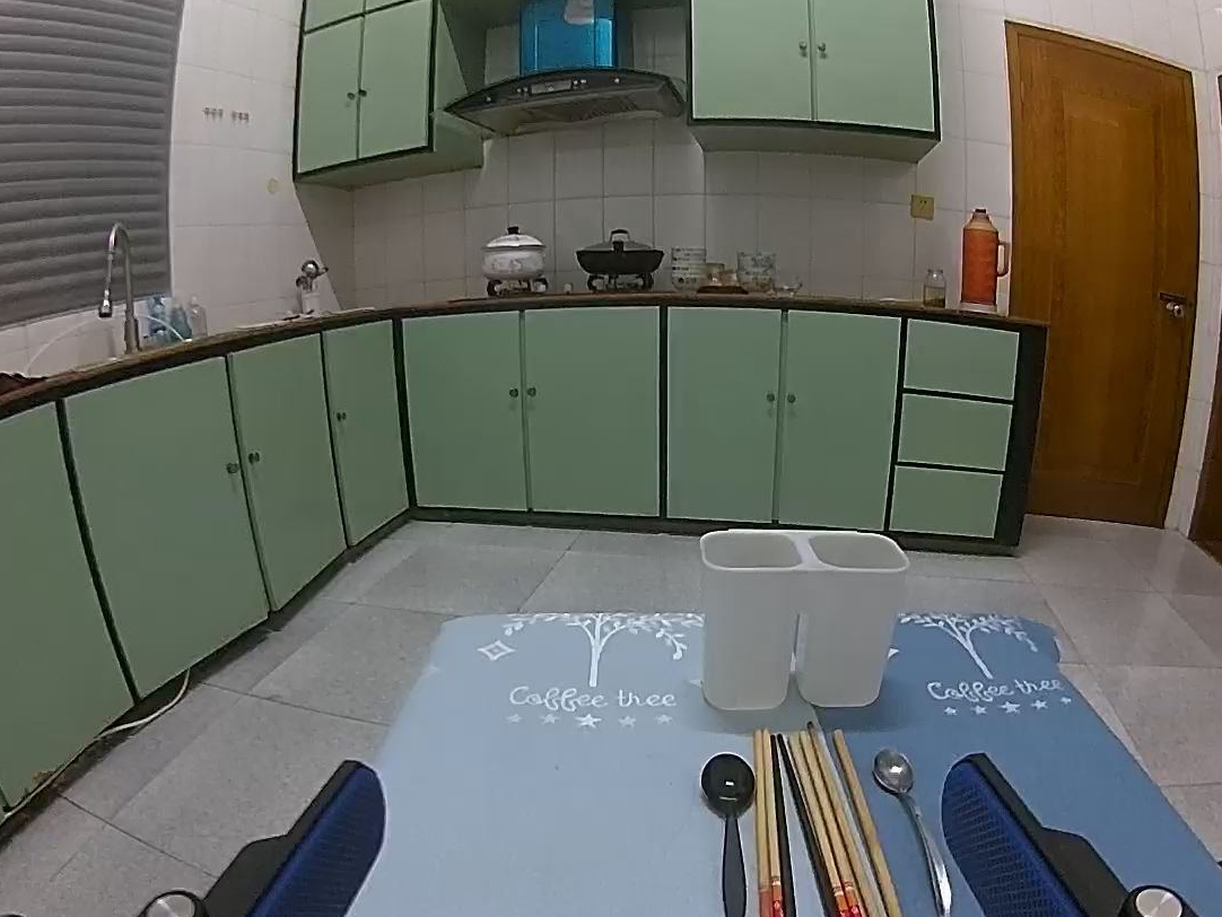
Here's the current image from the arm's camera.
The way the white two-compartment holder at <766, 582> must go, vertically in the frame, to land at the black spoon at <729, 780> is down.
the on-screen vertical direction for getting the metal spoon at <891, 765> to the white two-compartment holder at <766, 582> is up
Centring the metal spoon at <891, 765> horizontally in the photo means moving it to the left.
